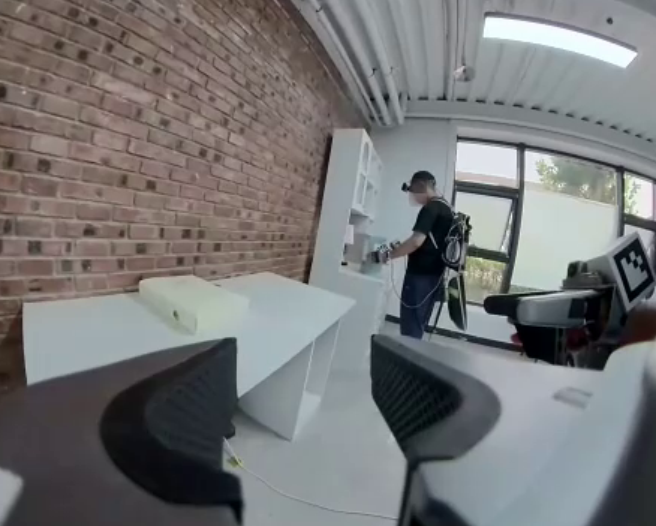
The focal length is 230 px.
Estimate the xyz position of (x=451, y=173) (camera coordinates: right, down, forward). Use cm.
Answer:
(168.0, -115.3, 269.0)

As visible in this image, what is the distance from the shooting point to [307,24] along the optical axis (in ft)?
3.69

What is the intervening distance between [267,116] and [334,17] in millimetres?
1024

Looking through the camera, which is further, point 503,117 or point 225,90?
point 503,117

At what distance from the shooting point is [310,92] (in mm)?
1409

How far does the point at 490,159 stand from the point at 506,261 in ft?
4.79

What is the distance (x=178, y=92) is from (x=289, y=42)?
3.138 feet

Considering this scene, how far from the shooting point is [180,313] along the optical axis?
583 mm

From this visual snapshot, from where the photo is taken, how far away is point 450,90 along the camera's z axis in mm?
2201

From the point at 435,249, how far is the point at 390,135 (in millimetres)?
2207

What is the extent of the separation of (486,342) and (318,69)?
3664 mm

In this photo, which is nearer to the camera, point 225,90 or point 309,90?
point 225,90

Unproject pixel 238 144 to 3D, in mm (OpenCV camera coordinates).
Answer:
(-444, -586, 975)

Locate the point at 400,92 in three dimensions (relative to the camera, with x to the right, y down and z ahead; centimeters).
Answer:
(104.8, -229.0, 250.0)

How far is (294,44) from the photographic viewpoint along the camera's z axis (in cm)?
108.3

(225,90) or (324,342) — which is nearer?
(225,90)

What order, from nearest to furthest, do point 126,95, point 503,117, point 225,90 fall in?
point 126,95 < point 225,90 < point 503,117

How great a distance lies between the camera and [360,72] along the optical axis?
5.674ft

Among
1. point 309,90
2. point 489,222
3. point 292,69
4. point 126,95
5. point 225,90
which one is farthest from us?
point 489,222

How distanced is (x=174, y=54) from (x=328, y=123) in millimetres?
1464

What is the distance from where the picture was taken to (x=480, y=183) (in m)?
2.78

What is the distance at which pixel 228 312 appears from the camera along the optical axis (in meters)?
0.69

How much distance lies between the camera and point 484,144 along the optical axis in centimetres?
267.1
